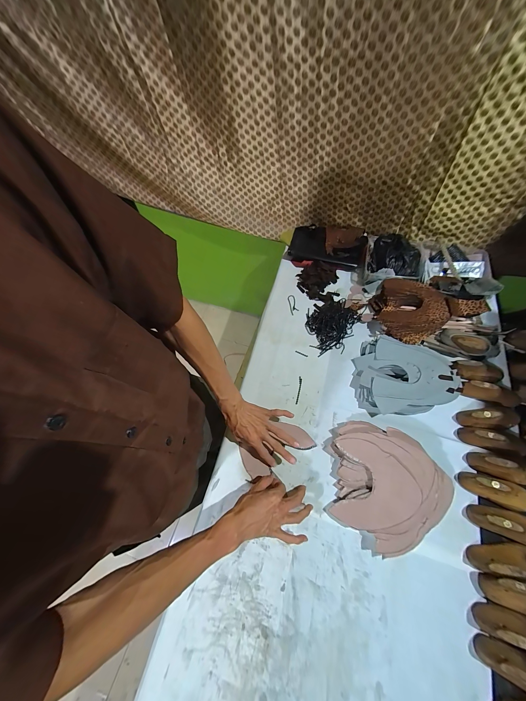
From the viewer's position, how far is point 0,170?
0.518 ft

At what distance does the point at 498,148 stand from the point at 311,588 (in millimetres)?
1077

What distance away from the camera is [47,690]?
203 mm

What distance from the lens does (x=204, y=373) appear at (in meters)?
0.43

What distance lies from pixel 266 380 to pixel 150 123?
0.94 meters

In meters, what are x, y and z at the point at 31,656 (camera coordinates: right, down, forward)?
(-0.199, 0.263, 0.195)

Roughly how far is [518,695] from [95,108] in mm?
1743

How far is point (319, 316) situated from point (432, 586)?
0.64 m

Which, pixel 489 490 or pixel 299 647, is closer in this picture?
pixel 299 647

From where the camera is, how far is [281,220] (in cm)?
93.2

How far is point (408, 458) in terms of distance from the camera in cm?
48.2

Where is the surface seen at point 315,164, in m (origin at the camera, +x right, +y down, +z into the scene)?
(0.168, -0.595, 0.725)

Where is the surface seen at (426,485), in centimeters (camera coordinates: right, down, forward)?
(33.2, 27.5, 46.3)

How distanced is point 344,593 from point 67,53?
1551 millimetres

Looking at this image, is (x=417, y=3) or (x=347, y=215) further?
(x=347, y=215)

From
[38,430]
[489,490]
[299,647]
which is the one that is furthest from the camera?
[489,490]

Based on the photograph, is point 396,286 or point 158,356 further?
point 396,286

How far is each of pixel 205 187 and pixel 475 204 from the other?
0.91m

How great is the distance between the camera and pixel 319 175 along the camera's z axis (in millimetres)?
747

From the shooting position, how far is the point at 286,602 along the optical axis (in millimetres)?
442

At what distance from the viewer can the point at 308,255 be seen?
0.78 meters

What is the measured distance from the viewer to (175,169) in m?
0.86

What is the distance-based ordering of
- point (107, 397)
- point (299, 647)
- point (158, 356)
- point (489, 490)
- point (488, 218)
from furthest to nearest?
point (488, 218)
point (489, 490)
point (299, 647)
point (158, 356)
point (107, 397)
